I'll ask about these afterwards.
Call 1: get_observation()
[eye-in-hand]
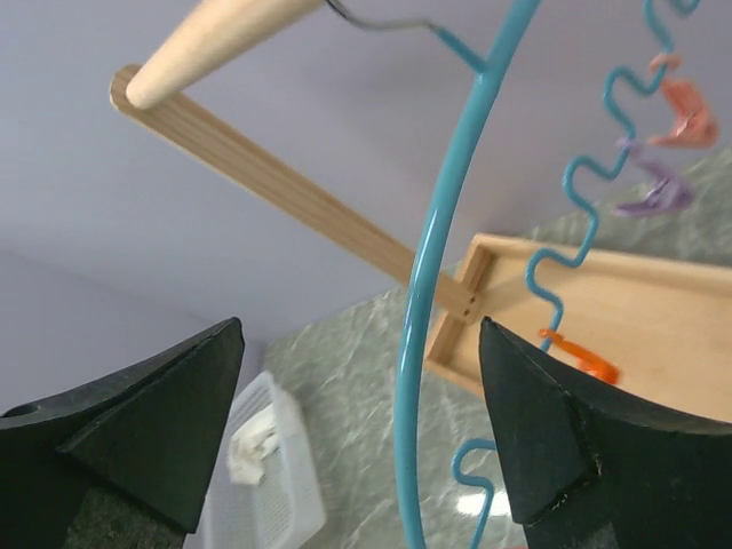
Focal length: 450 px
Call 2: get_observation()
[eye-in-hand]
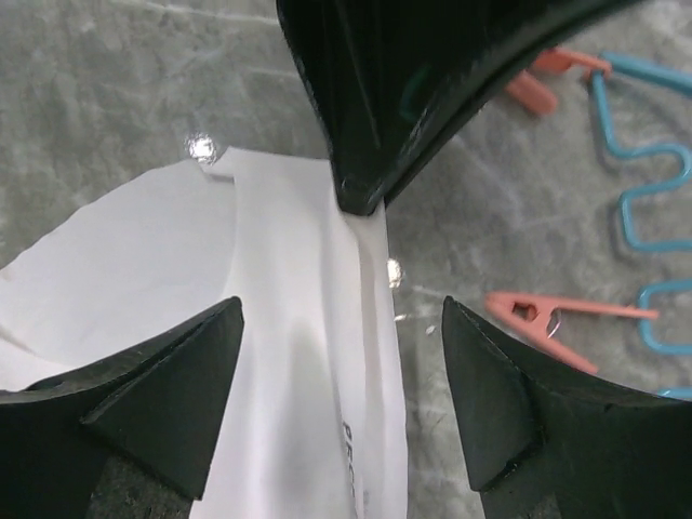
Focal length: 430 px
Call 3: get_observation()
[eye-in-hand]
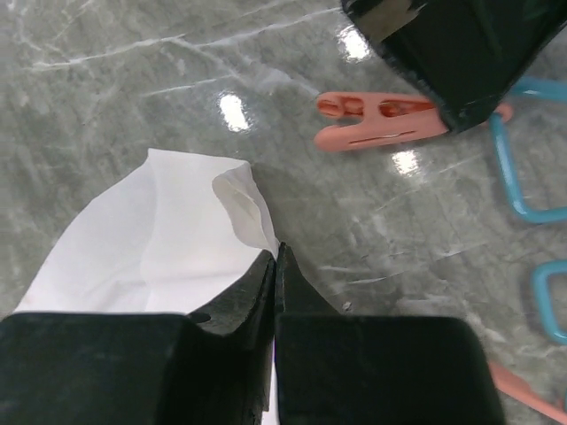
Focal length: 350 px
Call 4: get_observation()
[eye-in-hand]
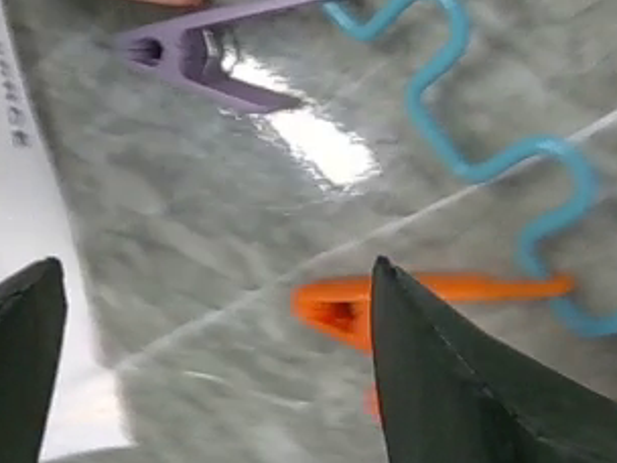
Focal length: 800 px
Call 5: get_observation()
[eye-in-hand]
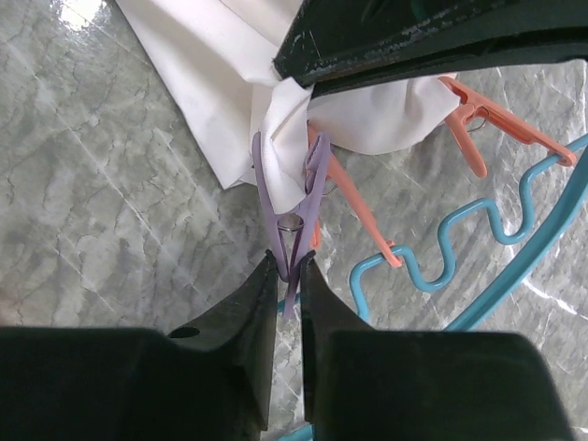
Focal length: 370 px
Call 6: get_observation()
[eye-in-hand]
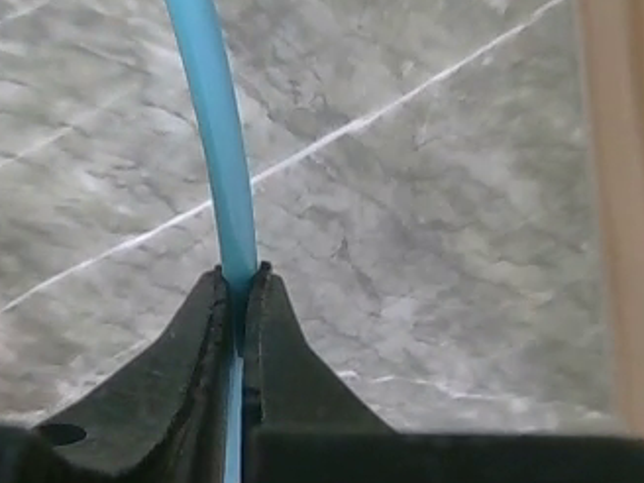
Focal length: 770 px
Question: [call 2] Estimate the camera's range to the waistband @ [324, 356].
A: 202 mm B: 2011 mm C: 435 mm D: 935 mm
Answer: A

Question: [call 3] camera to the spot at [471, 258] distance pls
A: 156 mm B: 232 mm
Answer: A

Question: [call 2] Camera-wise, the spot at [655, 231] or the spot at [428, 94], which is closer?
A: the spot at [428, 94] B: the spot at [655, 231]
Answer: A

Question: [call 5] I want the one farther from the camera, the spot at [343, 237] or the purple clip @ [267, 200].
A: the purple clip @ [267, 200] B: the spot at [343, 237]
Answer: B

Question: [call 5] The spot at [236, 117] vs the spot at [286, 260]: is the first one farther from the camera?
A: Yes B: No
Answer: A

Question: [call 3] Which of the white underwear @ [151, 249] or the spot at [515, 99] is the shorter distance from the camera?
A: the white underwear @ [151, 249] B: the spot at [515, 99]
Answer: B

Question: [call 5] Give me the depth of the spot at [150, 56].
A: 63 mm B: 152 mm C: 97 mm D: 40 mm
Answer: B

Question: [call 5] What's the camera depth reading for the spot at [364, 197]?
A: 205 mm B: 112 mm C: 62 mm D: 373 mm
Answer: A

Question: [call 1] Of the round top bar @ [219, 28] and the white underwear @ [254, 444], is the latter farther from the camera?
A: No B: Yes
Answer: B

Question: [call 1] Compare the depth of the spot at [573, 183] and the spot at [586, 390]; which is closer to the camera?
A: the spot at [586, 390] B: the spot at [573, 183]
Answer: A

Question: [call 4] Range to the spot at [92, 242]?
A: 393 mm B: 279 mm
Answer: B

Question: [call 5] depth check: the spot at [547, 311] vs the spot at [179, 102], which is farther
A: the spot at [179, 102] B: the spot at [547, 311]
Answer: B

